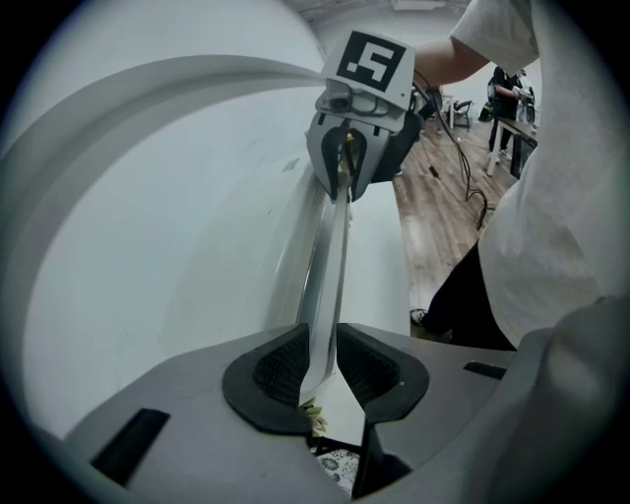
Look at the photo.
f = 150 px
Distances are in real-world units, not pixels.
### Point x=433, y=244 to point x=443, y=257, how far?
About 137 millimetres.

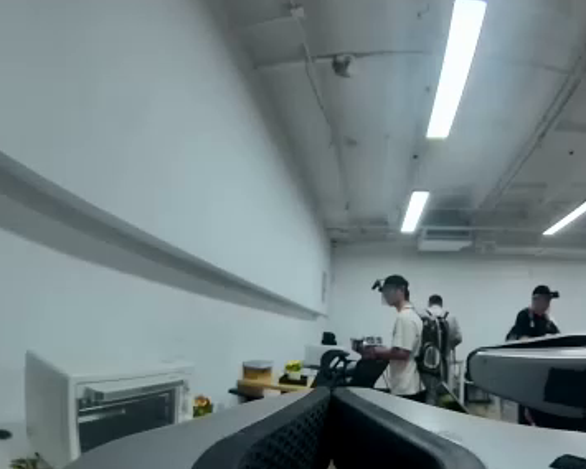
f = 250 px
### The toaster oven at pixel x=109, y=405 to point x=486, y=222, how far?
About 5051 millimetres.

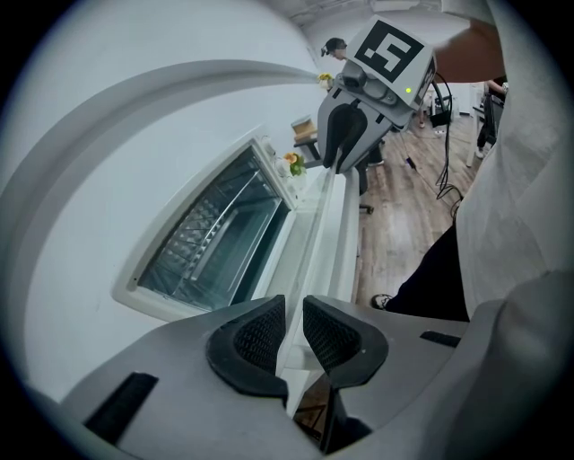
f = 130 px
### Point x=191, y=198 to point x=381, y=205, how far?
About 1448 millimetres.

